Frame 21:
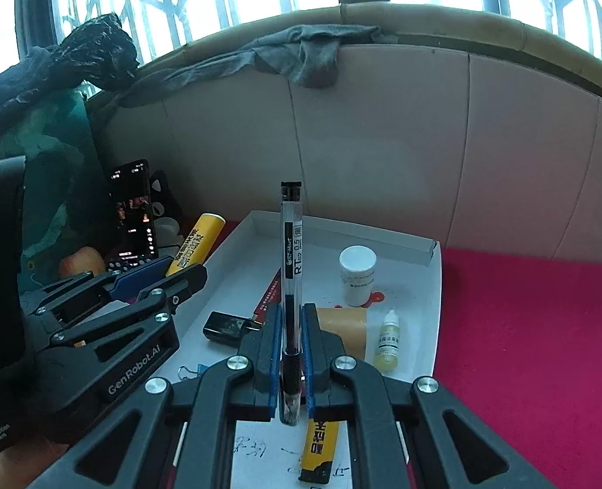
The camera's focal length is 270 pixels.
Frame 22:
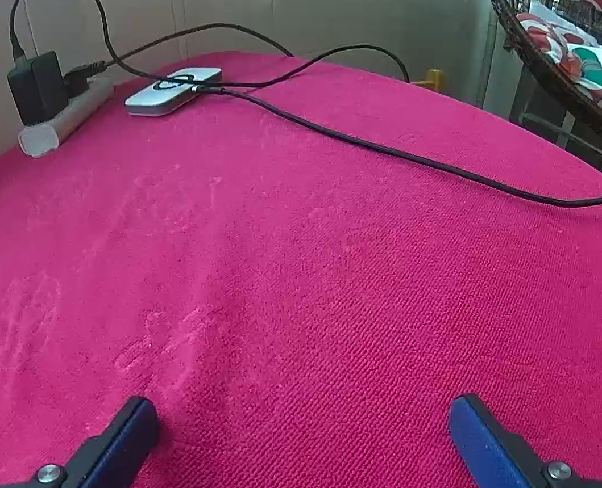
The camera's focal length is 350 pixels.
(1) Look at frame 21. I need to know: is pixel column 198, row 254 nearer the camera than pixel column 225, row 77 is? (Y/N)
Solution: Y
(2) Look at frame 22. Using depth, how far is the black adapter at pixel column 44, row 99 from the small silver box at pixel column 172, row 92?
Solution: 127 millimeters
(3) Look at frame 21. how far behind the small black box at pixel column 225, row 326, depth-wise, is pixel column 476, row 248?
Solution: 60 millimeters
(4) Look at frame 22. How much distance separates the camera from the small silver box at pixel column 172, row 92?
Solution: 284 millimeters
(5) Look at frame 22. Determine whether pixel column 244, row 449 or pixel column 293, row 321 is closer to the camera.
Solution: pixel column 244, row 449
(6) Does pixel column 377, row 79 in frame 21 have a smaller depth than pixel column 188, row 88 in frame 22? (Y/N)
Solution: Y
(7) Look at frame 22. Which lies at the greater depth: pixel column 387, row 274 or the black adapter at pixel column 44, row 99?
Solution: the black adapter at pixel column 44, row 99
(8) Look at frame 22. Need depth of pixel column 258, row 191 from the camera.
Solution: 189 millimeters
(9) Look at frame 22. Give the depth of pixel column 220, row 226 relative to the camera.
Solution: 171 millimeters
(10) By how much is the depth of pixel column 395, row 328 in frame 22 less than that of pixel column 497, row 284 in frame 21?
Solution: 141 millimeters
